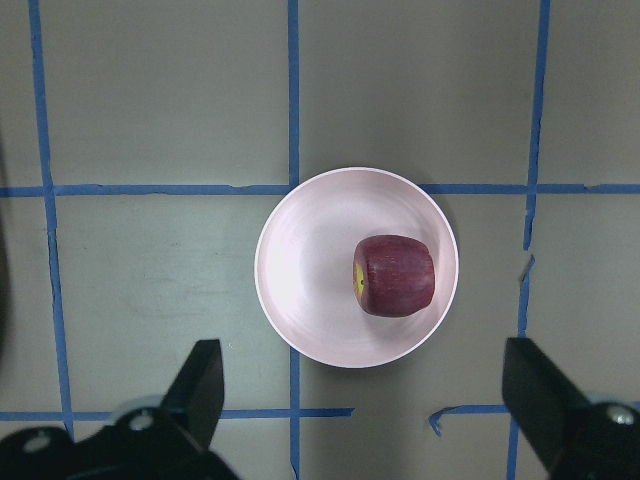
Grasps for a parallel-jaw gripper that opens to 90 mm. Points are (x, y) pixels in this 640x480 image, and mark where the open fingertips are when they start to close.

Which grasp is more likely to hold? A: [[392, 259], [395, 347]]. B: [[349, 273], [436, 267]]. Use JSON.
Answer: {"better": "B", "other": "finger_hits_object"}

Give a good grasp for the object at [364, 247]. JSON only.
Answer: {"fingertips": [[347, 274], [439, 273]]}

